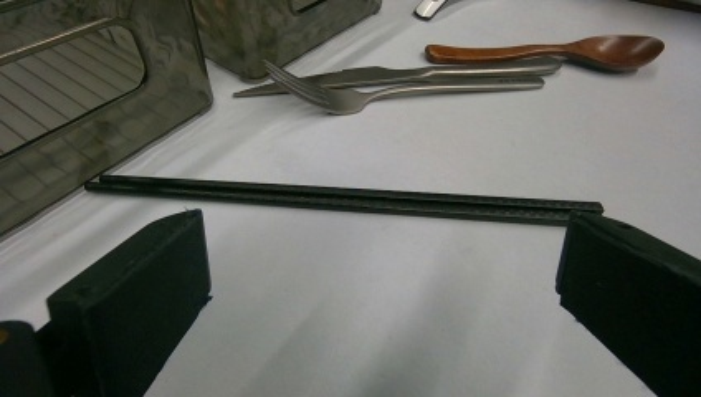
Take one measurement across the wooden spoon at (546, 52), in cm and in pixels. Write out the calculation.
Physical span ≈ 17.4 cm
Edge pixels: (425, 52), (658, 52)
Span in the image = 658 - 425 = 233 px
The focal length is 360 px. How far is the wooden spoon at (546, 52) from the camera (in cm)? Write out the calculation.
Depth = focal length × physical span / span in the image = 360 × 17.4 / 233 = 26.9 cm
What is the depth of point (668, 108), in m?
0.25
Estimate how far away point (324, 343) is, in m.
0.13
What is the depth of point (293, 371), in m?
0.12
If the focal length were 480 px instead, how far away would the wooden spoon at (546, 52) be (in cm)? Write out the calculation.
Depth = focal length × physical span / span in the image = 480 × 17.4 / 233 = 35.8 cm
